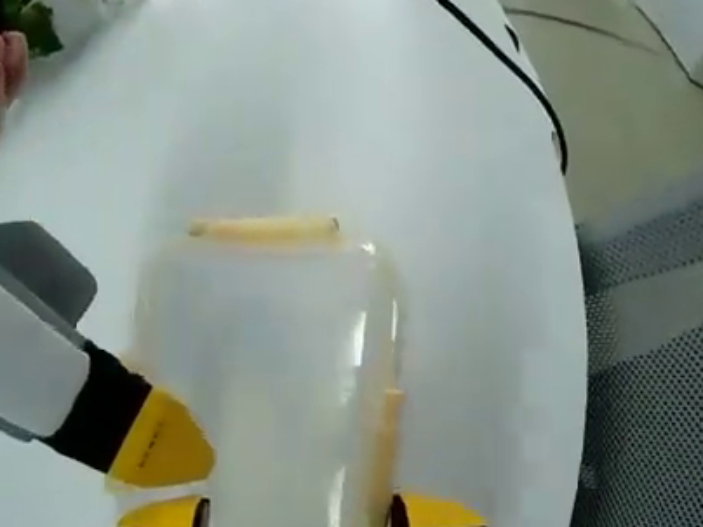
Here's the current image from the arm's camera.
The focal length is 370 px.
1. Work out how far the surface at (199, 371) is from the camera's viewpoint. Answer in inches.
7.8 inches.
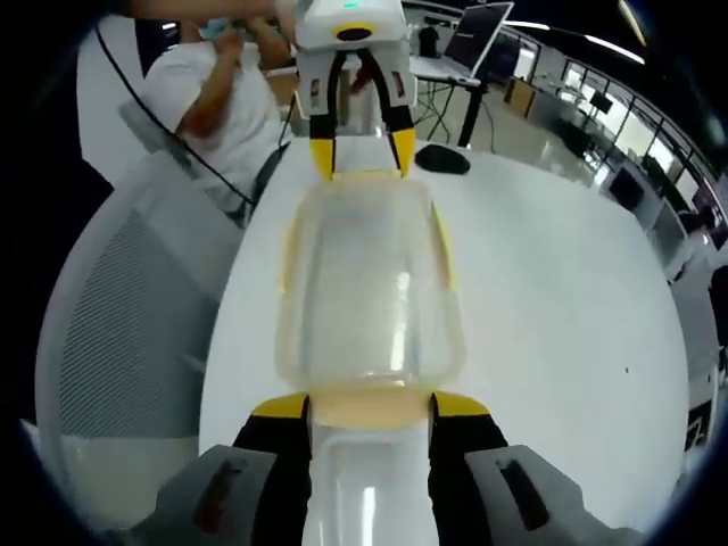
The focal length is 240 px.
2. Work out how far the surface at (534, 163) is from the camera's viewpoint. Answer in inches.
77.0 inches.
